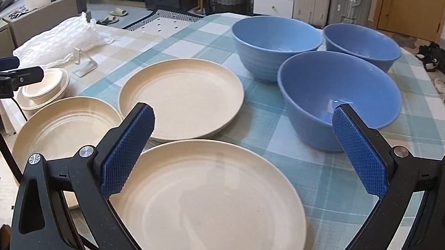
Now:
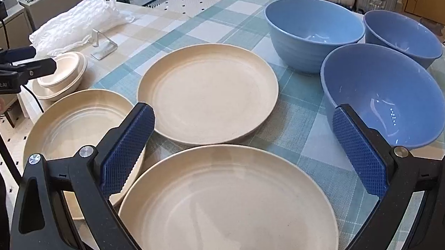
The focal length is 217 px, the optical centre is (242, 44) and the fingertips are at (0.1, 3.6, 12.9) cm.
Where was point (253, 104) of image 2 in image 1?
[220, 108]
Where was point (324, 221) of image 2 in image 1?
[291, 206]
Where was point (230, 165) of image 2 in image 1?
[203, 158]
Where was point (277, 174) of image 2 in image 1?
[245, 165]
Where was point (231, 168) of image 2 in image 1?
[204, 160]
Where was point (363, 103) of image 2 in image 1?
[322, 104]
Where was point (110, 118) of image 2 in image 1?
[94, 123]
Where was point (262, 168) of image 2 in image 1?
[232, 161]
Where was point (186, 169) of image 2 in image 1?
[164, 161]
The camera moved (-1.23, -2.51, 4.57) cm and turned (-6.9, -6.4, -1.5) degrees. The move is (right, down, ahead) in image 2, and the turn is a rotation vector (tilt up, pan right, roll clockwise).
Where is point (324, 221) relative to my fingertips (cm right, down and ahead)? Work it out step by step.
Match in image 1: (291, 206)
Lens distortion: too large to triangulate
Depth ≈ 15.4 cm
Right of the camera ≈ 8.4 cm
Down from the camera ≈ 18.1 cm
Offset = (right, down, depth) - fingertips = (8.4, 18.1, 15.4) - (0.1, 3.6, 12.9) = (8.3, 14.5, 2.5) cm
Is that point where the fingertips would close? no
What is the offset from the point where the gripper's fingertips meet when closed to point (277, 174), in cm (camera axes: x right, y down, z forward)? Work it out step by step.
Match in image 1: (245, 165)
Lens distortion: too large to triangulate
Depth ≈ 21.0 cm
Right of the camera ≈ 3.9 cm
Down from the camera ≈ 14.5 cm
Offset = (right, down, depth) - fingertips = (3.9, 14.5, 21.0) - (0.1, 3.6, 12.9) = (3.8, 10.9, 8.1) cm
Is that point where the fingertips would close? no
